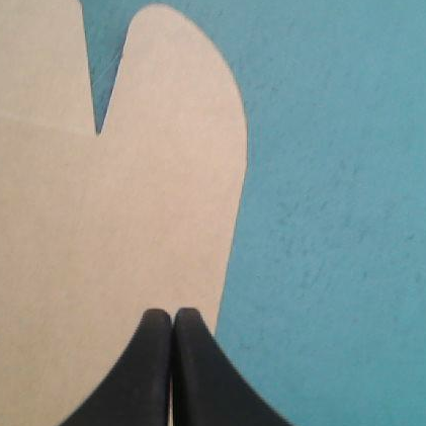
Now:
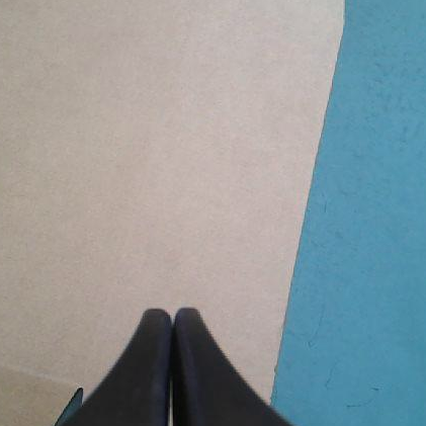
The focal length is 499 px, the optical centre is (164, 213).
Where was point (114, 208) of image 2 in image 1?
[22, 395]
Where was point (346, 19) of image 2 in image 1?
[251, 155]
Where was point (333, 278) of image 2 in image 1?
out of view
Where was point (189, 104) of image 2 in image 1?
[92, 271]
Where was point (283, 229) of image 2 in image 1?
hidden
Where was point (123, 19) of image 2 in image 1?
[19, 181]
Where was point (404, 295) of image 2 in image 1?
out of view
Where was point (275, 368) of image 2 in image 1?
out of view
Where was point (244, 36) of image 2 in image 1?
[146, 187]
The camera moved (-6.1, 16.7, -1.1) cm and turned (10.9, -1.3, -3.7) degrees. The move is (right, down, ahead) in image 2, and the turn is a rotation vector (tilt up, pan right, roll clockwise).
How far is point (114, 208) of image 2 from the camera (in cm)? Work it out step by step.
Match in image 1: (22, 395)
Lens distortion: small
Corrected for the turn = (22, 395) rotated by (-10.9, 1.3, 3.7) degrees = (6, 500)
Disparity in y = 500 - 208 = 292 px
Pixels from centre = 500 - 213 = 287 px
Depth = (focal length * move down - pixels from centre * move ahead) / disparity = (499 * 16.7 - 287 * (-1.1)) / 292 = (8333.3 - (-315.7)) / 292 = 8649 / 292 = 29.6 cm
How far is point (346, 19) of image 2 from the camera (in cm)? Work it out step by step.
Match in image 1: (251, 155)
Lens distortion: small
Corrected for the turn = (251, 155) rotated by (-10.9, 1.3, 3.7) degrees = (263, 256)
Disparity in y = 256 - 19 = 237 px
Pixels from centre = 256 - 213 = 43 px
Depth = (focal length * move down - pixels from centre * move ahead) / disparity = (499 * 16.7 - 43 * (-1.1)) / 237 = (8333.3 - (-47.3)) / 237 = 8380.6 / 237 = 35.4 cm
